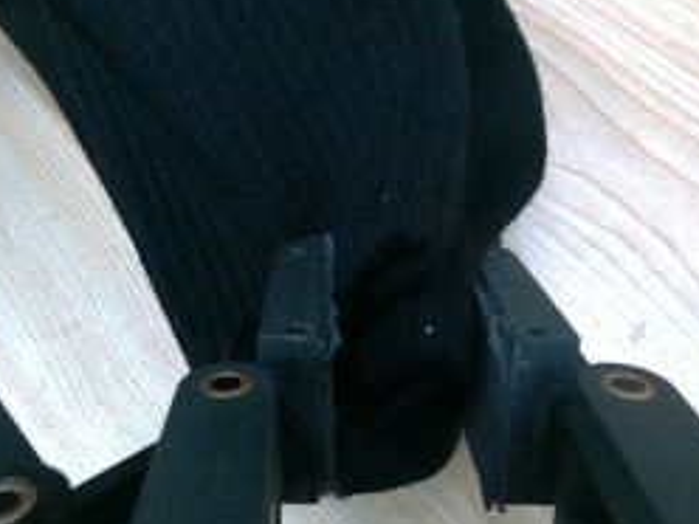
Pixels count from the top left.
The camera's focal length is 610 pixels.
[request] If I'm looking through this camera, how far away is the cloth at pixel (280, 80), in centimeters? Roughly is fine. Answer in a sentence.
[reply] The distance from the camera to the cloth at pixel (280, 80) is 10 centimeters.
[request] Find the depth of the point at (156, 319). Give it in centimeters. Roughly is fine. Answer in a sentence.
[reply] Measured from the camera, the point at (156, 319) is 14 centimeters away.
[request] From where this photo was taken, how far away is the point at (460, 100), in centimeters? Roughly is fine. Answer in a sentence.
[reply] Looking through the camera, the point at (460, 100) is about 9 centimeters away.
